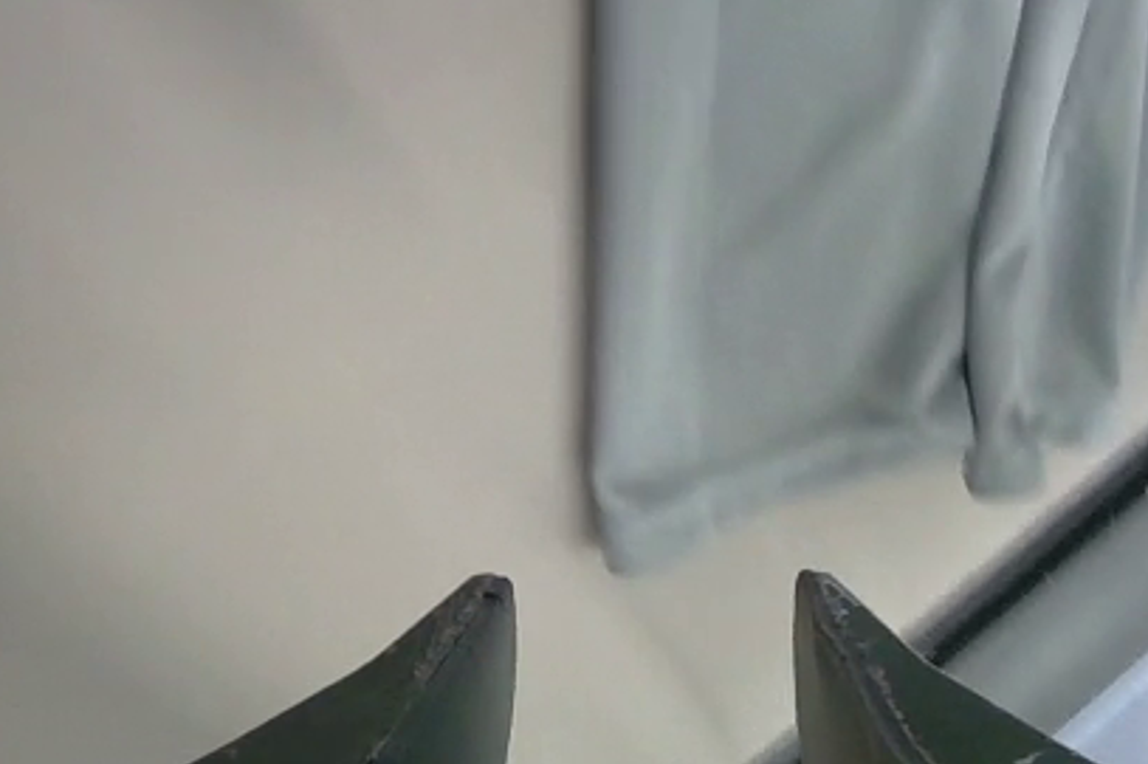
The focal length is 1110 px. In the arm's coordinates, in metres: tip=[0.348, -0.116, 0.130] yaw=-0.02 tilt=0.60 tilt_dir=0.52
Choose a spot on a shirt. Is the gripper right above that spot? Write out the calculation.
Shirt: pixel (856, 150)
Going straight down, the gripper lands at: (380, 296)
Offset right in the image: about 0.127 m
Offset up in the image: about 0.011 m
Image right, in the arm's axes = (cos(yaw), sin(yaw)) = (cos(-0.02), sin(-0.02)) = (1.000, -0.020)
Image up, in the arm's axes = (-sin(yaw), cos(yaw)) = (0.020, 1.000)
Move = offset right * image right + offset up * image up = 0.127 * (1.000, -0.020) + 0.011 * (0.020, 1.000) = (0.127, 0.008) m
Target = tip + move = (0.348, -0.116) + (0.127, 0.008) = (0.475, -0.108) m
Distance to move = sqrt(0.127^2 + 0.008^2) = 0.127 m
Lined up (within 0.02 m)? 0.127 >= 0.02, so no
